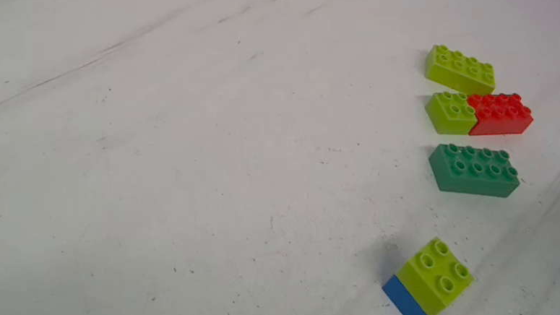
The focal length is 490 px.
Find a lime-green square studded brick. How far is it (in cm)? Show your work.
Location: (451, 68)
Endpoints: (427, 59), (494, 85)
Apparent size = √((494 - 427)² + (85 - 59)²) = 72 px
Real size ≈ 6.8 cm
Depth = focal length × real size / apparent size = 490 × 6.8 / 72 = 46.3 cm
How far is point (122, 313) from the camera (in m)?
0.27
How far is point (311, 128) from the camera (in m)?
0.39
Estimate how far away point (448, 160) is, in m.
0.39
